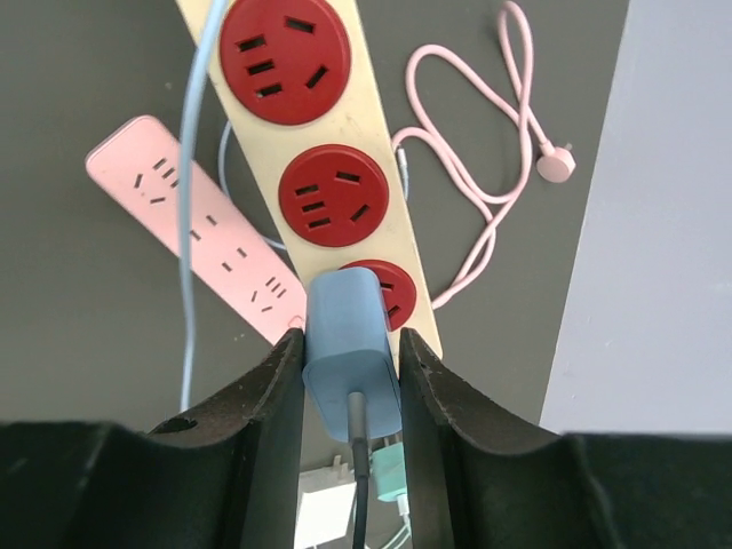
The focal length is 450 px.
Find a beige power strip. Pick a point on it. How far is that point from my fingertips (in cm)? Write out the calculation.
Where the fingertips would meet: pixel (354, 339), depth ≈ 14.9 cm
Beige power strip: pixel (355, 122), depth ≈ 14.2 cm
Ahead = object depth − fingertip depth = 14.2 − 14.9 = -0.7 cm
Right of the fingertips ≈ 0.0 cm
Down from the fingertips ≈ -6.9 cm
Total distance = √(ahead² + right² + down²) = √((-0.7)² + 0.0² + (-6.9)²) = 6.9 cm
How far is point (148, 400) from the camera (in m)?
0.298
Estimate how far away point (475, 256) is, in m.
0.452
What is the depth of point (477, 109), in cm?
40.8
